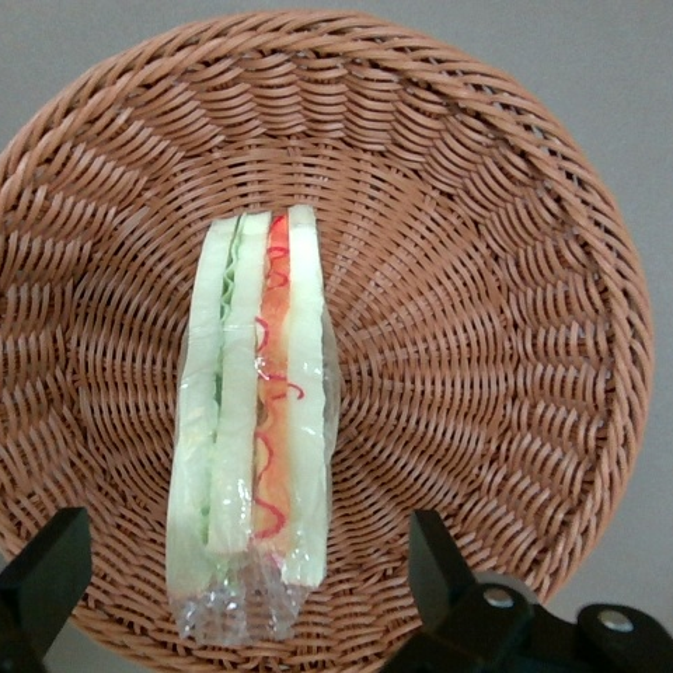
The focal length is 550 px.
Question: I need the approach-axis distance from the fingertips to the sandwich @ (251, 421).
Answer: 17 mm

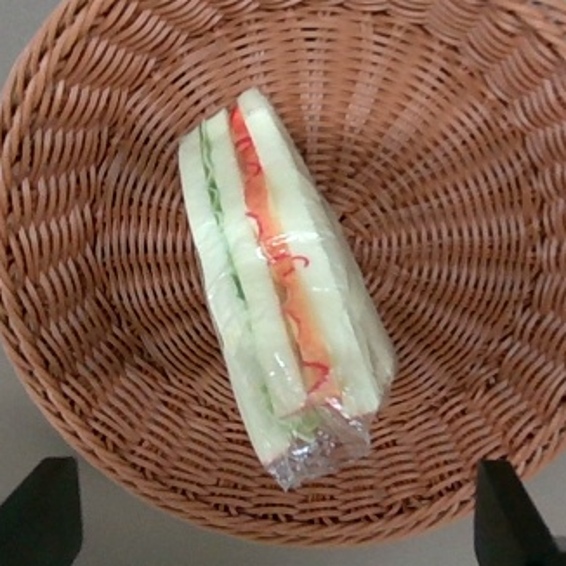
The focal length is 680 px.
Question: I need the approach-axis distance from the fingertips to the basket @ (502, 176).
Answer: 167 mm

